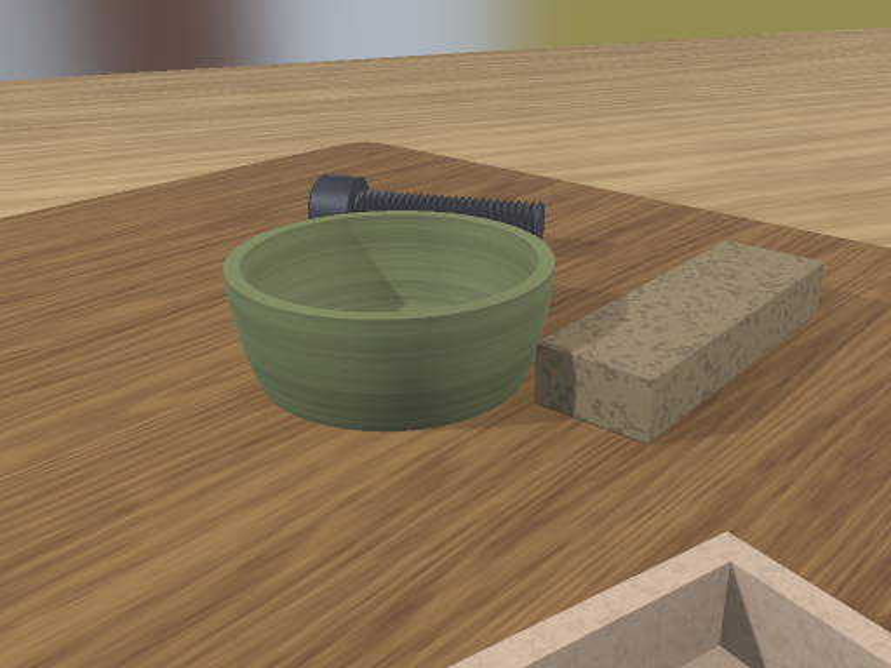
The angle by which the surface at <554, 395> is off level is 90°.
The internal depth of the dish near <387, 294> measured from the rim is 2.6cm.
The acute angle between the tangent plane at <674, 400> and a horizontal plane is 90°.
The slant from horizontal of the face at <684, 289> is 0°.
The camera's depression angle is 23°.
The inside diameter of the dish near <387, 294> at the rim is 7.6cm.
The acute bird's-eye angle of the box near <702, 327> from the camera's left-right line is 50°.
